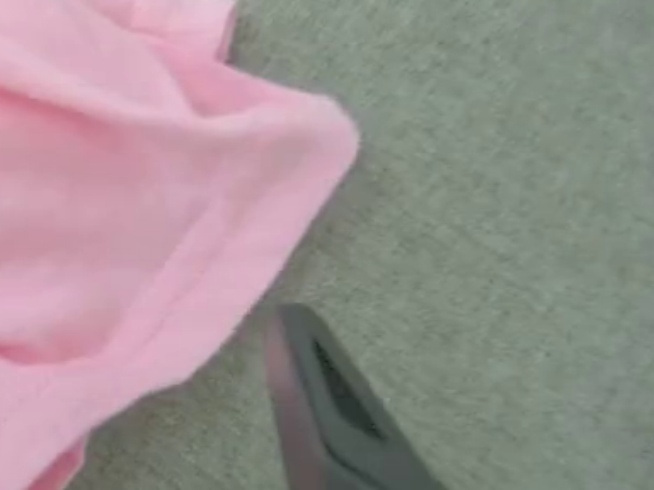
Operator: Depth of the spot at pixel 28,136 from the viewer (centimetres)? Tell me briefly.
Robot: The camera is 16.1 cm from the spot at pixel 28,136.
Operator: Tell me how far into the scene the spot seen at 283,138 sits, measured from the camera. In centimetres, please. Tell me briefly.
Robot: About 17.5 cm.
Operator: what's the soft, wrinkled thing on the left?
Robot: It's a piece of pink fabric, possibly a garment.
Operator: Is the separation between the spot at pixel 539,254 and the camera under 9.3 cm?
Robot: Nope
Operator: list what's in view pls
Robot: pink cloth, dark gripper finger, grey-green surface
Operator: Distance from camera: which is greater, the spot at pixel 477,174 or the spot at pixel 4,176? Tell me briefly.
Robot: The spot at pixel 477,174 is farther.
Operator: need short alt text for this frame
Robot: Gripper tip near the edge of pink fabric
